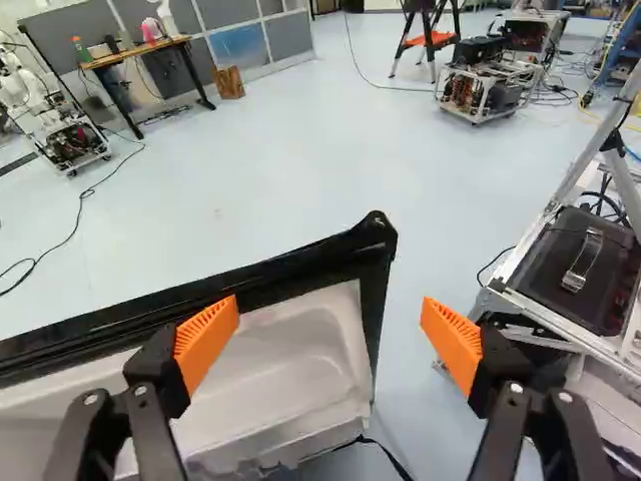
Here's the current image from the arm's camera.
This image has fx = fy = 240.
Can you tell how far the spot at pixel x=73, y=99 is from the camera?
2062 mm
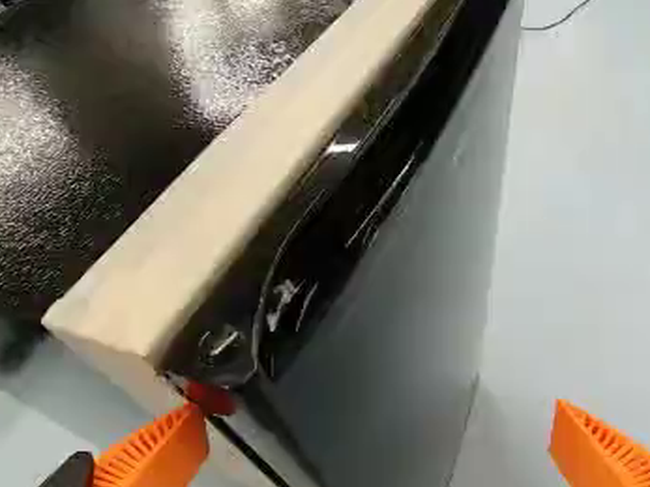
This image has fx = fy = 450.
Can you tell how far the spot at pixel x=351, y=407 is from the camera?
215 mm
